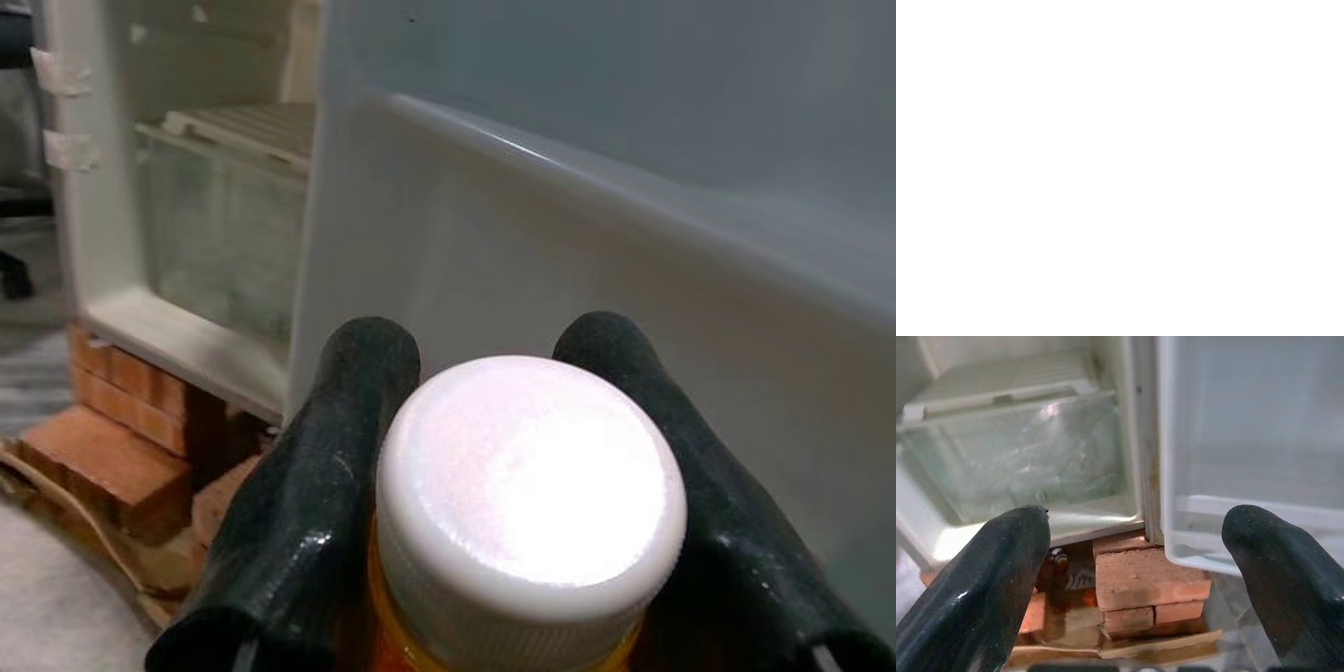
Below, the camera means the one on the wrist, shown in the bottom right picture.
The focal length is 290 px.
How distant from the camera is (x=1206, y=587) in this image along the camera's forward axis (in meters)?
0.508

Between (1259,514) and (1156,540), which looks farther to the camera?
(1156,540)

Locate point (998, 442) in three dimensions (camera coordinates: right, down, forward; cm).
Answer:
(-21.6, -10.8, 49.5)

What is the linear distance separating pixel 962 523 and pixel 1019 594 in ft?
1.934

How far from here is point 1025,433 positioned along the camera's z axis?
19.43 inches

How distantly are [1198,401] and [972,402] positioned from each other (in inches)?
14.06

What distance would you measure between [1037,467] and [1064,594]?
1.132 ft

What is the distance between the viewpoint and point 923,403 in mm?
442

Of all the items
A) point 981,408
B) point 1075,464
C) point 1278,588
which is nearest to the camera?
point 1278,588

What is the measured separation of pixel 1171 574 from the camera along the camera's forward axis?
0.519 m

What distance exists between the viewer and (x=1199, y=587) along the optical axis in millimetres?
509

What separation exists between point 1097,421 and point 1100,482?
0.135 m

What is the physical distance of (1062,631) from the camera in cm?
64.5

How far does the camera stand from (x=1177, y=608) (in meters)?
0.533

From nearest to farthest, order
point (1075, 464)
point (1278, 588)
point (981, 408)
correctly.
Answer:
point (1278, 588), point (981, 408), point (1075, 464)

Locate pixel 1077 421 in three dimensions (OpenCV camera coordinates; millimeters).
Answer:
(-78, -144, 495)

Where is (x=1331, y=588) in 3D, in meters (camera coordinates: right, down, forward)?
(0.043, 0.017, 0.058)

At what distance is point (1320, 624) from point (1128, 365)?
0.331 meters

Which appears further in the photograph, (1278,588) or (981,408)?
(981,408)

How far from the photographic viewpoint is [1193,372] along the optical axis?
26.0 centimetres

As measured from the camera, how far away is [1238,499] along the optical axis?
33.3 centimetres

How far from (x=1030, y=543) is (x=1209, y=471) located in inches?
10.91

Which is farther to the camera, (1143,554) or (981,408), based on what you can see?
(1143,554)
